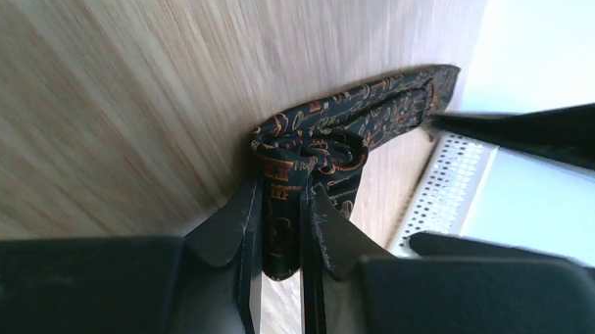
How far must the arm move sideways so the gripper is aligned with the cloth at (315, 143)?
The sideways correction needed to align the end effector with the cloth at (315, 143) is 1.3 centimetres to the right.
How far in front of the end effector tip, along its axis, is the cloth at (315, 143)?
Looking down the gripper's axis, the fingertips are behind the cloth at (315, 143) by 1.4 centimetres.
